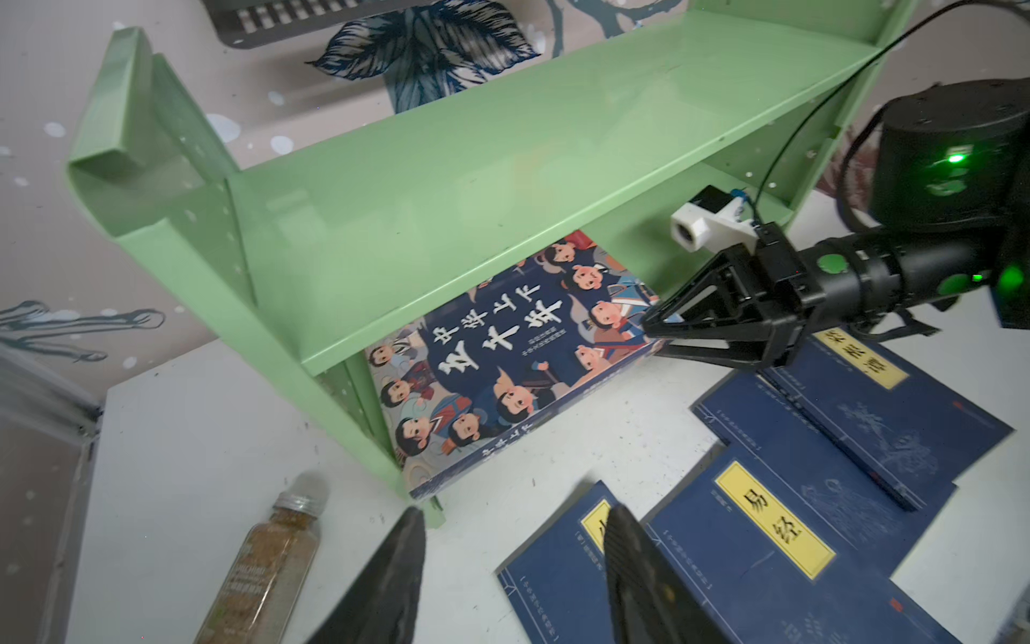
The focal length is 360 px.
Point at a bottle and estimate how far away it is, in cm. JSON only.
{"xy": [252, 607], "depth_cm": 29.2}
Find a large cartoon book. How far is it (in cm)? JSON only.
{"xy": [488, 365], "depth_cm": 29.1}
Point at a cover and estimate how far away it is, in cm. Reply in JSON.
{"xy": [906, 427], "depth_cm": 35.7}
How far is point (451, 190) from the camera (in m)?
0.225
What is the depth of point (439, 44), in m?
0.497
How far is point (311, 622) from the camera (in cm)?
32.3
